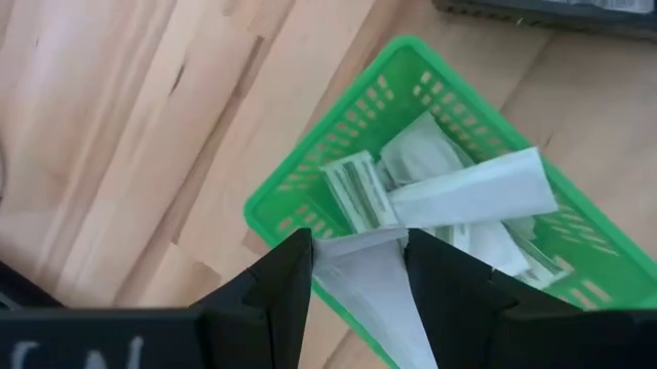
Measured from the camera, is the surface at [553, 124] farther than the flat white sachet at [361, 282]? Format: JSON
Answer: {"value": true}
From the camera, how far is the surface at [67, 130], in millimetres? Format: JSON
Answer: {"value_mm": 238}
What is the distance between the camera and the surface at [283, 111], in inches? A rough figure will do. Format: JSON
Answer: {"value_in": 8}
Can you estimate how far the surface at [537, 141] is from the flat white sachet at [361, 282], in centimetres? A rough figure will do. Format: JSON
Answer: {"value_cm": 13}
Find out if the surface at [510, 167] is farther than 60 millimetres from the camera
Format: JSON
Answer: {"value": true}
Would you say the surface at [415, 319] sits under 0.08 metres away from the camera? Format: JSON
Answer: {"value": false}
